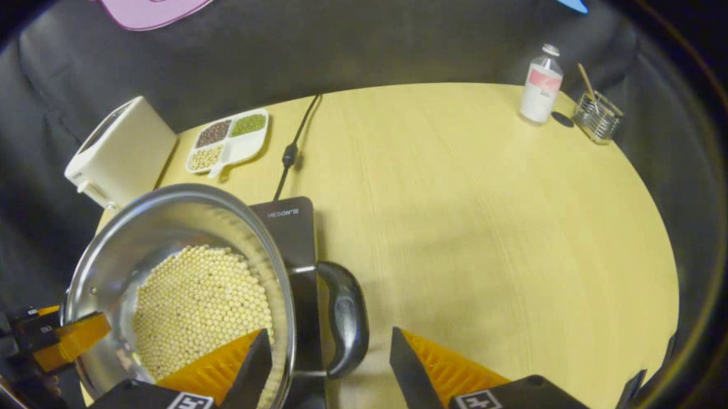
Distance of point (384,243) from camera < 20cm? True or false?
false

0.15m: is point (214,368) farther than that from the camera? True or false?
false

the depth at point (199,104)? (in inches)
The camera is 18.2in from point (199,104).

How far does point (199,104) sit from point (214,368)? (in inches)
That's roughly 23.1in.

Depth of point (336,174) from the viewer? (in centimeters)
Point (336,174) sits about 35.4cm away.

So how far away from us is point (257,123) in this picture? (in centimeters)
Point (257,123) sits about 42.2cm away.

